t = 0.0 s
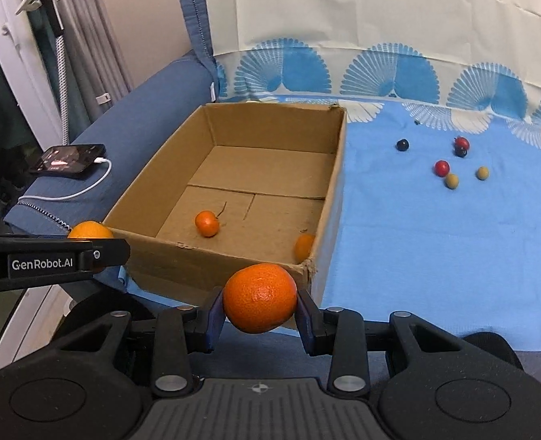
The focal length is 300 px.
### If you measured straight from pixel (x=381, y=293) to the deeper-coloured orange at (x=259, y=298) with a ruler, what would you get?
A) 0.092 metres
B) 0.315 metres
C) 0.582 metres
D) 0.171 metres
B) 0.315 metres

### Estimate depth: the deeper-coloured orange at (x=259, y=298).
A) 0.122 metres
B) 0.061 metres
A) 0.122 metres

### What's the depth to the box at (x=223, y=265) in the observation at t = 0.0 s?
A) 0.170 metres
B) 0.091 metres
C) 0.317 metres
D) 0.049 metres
C) 0.317 metres

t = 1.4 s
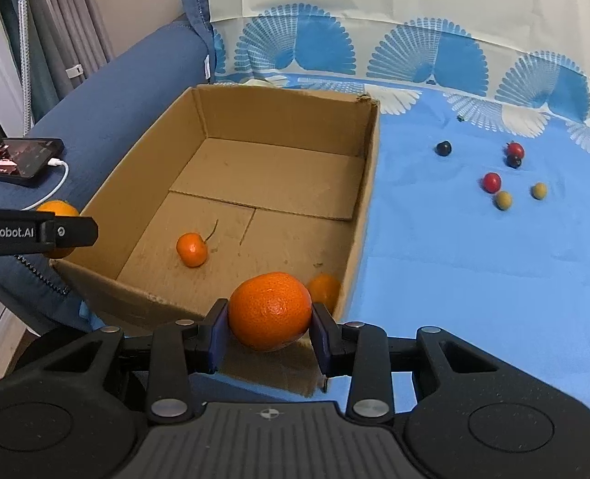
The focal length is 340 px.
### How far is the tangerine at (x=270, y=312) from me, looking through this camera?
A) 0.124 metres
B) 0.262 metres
A) 0.124 metres

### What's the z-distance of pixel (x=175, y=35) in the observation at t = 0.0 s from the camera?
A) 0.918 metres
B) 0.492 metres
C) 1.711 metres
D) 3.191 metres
A) 0.918 metres

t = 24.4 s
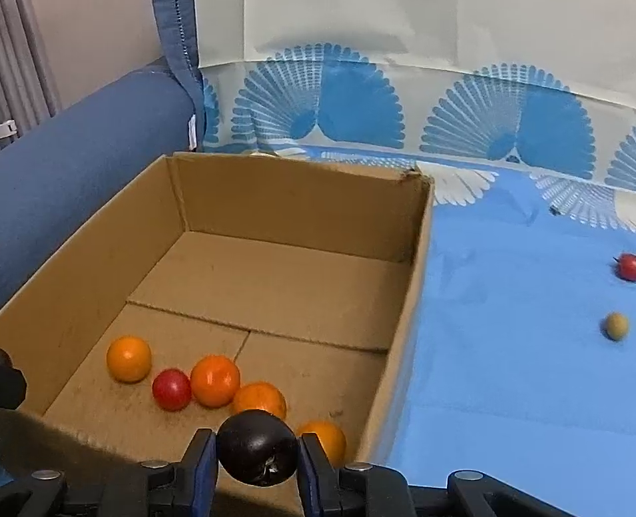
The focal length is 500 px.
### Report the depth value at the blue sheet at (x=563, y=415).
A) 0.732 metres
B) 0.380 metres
B) 0.380 metres

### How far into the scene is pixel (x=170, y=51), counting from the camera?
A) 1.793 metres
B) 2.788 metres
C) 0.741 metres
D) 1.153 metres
C) 0.741 metres

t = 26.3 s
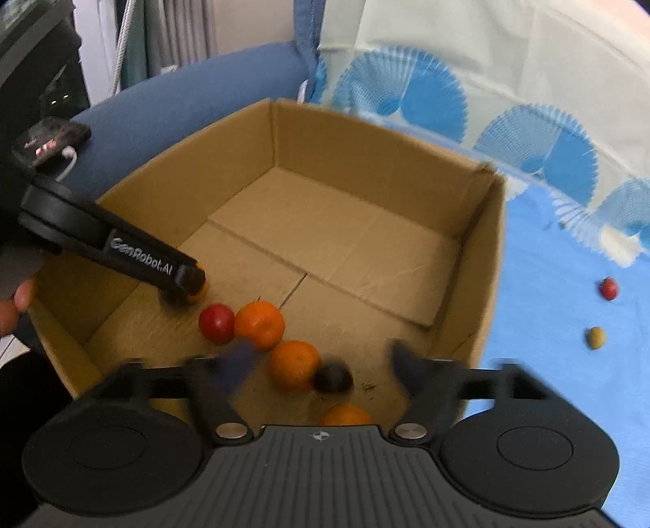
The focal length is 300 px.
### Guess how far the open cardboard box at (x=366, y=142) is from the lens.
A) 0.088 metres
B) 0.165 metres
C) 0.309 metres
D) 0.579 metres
C) 0.309 metres

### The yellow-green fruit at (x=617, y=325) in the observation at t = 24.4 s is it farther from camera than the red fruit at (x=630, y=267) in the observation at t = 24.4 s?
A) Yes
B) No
B) No

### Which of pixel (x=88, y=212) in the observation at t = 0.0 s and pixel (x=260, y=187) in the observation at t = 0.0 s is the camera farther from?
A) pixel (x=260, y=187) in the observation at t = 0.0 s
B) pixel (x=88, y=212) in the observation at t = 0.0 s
A) pixel (x=260, y=187) in the observation at t = 0.0 s

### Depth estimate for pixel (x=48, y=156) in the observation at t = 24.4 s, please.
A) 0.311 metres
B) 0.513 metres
B) 0.513 metres

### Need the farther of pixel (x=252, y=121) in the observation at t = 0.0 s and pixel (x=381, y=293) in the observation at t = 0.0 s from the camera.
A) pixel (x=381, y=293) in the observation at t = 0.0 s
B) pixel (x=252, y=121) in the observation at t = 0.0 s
B) pixel (x=252, y=121) in the observation at t = 0.0 s

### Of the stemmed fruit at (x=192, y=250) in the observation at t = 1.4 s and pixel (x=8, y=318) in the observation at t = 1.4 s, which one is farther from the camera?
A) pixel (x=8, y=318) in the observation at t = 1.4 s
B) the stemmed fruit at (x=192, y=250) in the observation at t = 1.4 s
A) pixel (x=8, y=318) in the observation at t = 1.4 s

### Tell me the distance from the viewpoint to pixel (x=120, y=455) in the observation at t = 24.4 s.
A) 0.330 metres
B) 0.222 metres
B) 0.222 metres

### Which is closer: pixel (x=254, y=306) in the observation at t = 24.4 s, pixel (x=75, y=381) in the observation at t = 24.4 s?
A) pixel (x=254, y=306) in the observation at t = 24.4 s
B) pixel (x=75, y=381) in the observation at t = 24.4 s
B) pixel (x=75, y=381) in the observation at t = 24.4 s

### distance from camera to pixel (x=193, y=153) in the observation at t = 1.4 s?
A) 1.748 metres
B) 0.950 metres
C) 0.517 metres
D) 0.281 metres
C) 0.517 metres

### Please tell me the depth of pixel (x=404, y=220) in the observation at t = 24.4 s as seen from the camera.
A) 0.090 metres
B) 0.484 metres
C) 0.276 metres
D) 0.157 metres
B) 0.484 metres

